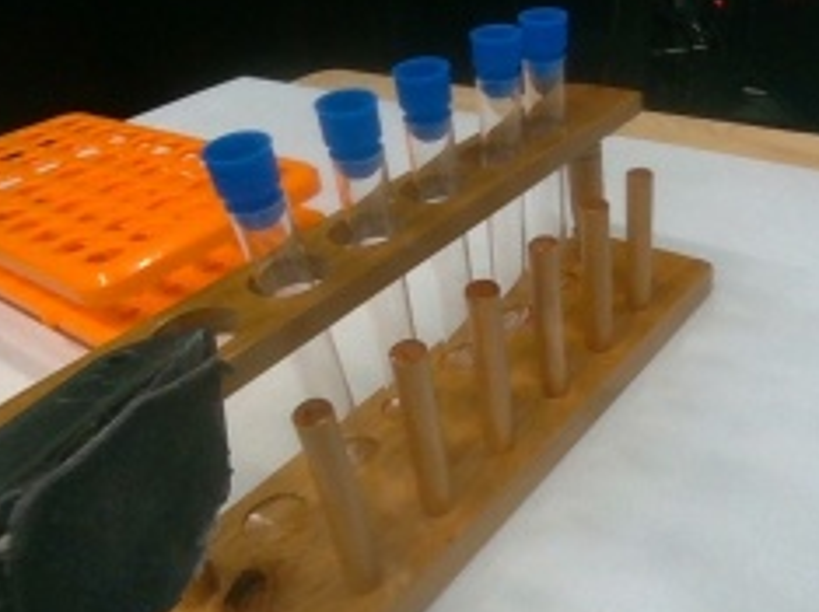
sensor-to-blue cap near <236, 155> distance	7 inches
